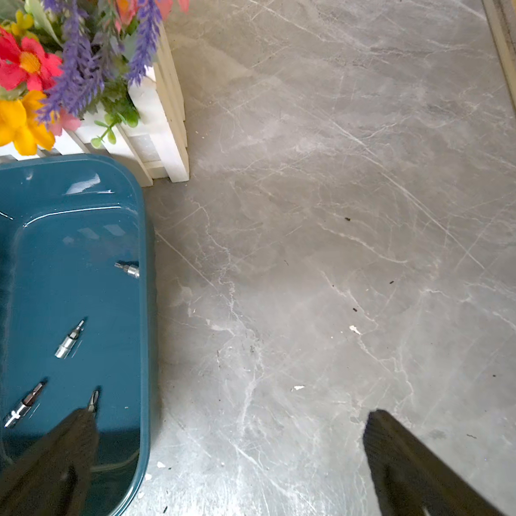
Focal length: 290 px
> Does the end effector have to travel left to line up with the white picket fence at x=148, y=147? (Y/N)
Y.
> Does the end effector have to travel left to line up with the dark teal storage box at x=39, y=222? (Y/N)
Y.
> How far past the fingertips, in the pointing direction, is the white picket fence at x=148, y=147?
198 millimeters.
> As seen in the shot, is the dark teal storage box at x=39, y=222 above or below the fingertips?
Above.
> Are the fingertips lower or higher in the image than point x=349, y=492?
Higher.
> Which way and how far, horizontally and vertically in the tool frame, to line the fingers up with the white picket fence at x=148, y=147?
Left by 68 millimeters, up by 56 millimeters.
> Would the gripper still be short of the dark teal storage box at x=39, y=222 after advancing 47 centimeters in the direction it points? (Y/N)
N.
